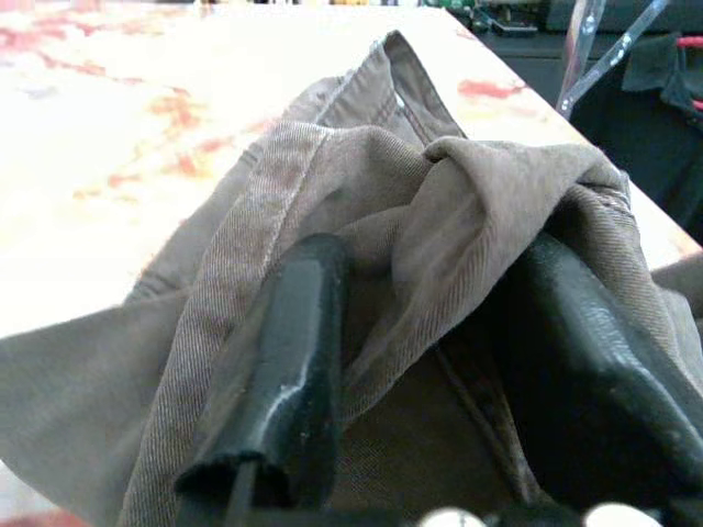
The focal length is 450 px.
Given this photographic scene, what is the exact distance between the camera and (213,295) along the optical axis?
0.10m

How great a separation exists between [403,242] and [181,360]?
1.97 inches

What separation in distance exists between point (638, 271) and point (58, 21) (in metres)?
0.64

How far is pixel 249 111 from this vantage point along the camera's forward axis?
1.081 ft

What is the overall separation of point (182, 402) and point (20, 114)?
0.33 metres

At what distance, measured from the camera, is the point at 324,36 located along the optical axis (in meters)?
0.50

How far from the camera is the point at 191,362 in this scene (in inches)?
3.31

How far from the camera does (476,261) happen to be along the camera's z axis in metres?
0.06

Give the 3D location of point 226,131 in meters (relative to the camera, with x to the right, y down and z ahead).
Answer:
(-0.080, -0.084, 0.303)

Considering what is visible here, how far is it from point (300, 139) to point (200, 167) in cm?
15.5

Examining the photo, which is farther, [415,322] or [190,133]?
[190,133]

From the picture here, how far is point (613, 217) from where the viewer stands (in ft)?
0.25

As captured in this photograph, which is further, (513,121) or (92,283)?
(513,121)

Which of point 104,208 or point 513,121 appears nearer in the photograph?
point 104,208

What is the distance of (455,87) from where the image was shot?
0.39 metres

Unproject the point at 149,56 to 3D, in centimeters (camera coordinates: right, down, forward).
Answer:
(-18.5, -18.9, 42.0)

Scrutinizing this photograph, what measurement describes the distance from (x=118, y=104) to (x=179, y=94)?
46 millimetres

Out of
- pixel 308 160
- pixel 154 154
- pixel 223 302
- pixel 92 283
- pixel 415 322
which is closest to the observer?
pixel 415 322

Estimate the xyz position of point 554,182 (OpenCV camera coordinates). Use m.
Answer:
(0.035, -0.011, 0.070)

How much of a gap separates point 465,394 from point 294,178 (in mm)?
70

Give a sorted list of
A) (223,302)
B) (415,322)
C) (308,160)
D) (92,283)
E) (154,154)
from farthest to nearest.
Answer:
(154,154) → (92,283) → (308,160) → (223,302) → (415,322)

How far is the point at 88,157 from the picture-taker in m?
0.27

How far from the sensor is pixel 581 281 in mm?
60
